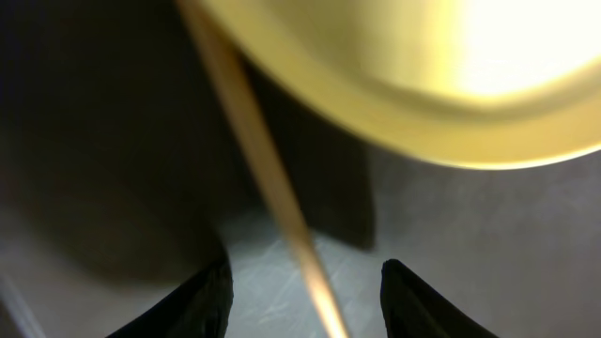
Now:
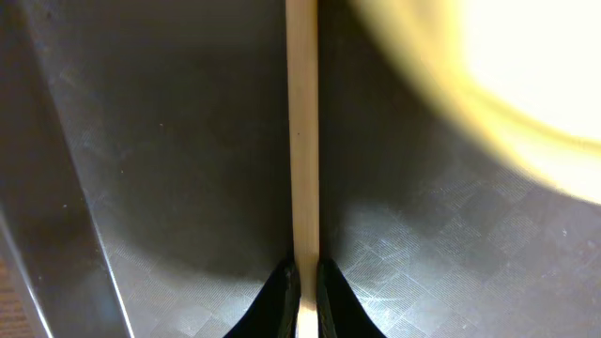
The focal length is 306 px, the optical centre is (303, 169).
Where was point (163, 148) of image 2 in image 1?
[56, 137]
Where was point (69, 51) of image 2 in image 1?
out of view
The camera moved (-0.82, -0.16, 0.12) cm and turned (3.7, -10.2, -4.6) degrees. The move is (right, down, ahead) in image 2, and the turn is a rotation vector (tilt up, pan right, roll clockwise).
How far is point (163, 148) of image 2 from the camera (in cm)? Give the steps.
Match in image 1: (56, 137)
Lens distortion: small
Without the rotation = (56, 137) rotated by (-3.7, 10.2, 4.6) degrees = (139, 144)
Parallax in x = 139 - 163 = -24 px
Pixels from centre = 139 - 303 = -164 px
Depth = (focal length * move right - pixels from centre * move ahead) / parallax = (306 * (-0.82) - (-164) * 0.12) / (-24) = (-250.92 - (-19.68)) / (-24) = -231.24 / (-24) = 9.6 cm
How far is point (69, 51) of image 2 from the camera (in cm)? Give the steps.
Match in image 1: out of view, so can't triangulate
Depth ~ 8.0 cm
